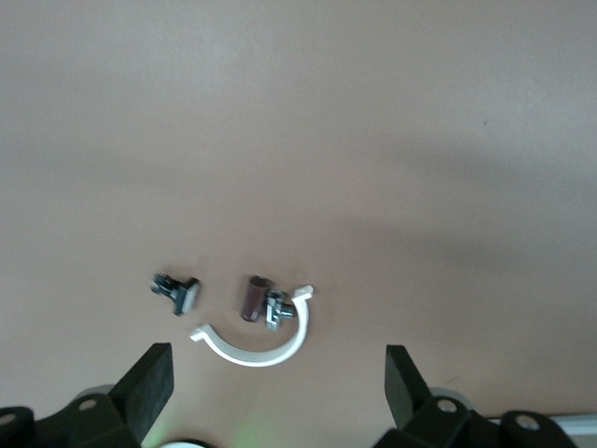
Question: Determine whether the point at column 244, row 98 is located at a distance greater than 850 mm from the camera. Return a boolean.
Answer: False

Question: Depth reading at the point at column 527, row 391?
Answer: 551 mm

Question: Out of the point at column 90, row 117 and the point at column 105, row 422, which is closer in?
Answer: The point at column 105, row 422

